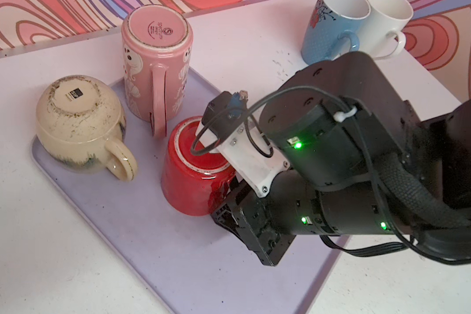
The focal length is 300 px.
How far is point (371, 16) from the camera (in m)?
0.480
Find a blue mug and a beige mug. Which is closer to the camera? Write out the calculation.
Blue mug: at (324, 48), depth ≈ 50.1 cm
Beige mug: at (80, 108), depth ≈ 31.6 cm
Depths: 31.6 < 50.1
Answer: beige mug
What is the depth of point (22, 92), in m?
0.428
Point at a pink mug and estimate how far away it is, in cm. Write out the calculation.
Position in the image: (156, 29)
Edges: (124, 71), (187, 71)
Apparent size = 187 - 124 = 63 px
Physical size ≈ 7.9 cm
Depth = focal length · physical size / apparent size = 300 · 7.9 / 63 = 37.6 cm
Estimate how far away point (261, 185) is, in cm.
26.7
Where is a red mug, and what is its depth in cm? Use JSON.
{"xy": [194, 176], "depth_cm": 31.1}
